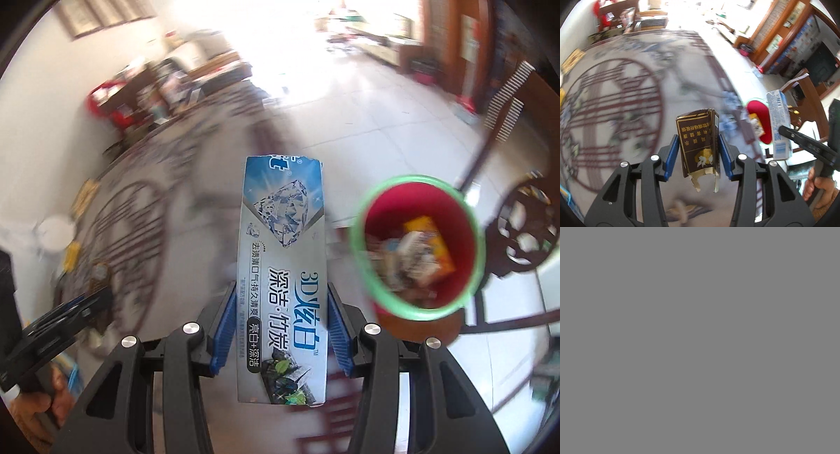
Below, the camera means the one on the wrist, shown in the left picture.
Is the toothpaste box at (284, 280) small enough across to fit a 0.07 metres opening? Return JSON.
=> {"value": true}
The toothpaste box at (284, 280) — depth? I need it in metres. Return JSON.
=> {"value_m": 0.107}
